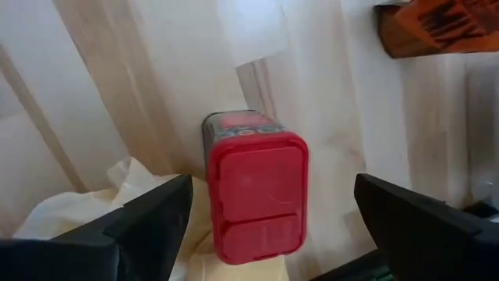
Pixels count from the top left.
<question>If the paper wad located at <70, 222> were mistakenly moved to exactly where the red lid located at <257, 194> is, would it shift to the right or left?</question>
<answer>right</answer>
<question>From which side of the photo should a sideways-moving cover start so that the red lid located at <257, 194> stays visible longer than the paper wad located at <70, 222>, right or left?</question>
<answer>left</answer>
